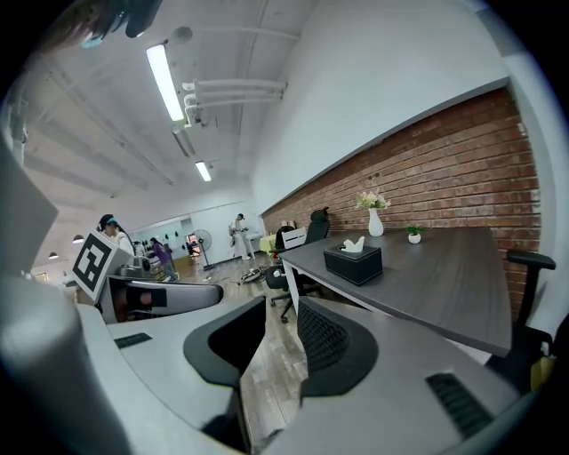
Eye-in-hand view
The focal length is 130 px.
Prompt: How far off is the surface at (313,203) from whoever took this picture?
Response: 1805mm

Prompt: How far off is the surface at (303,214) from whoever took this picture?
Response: 2118mm

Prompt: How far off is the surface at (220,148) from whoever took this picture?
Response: 2819mm

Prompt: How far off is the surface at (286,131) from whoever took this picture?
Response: 1656mm

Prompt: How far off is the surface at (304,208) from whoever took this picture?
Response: 2047mm

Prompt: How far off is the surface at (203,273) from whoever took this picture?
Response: 3507mm

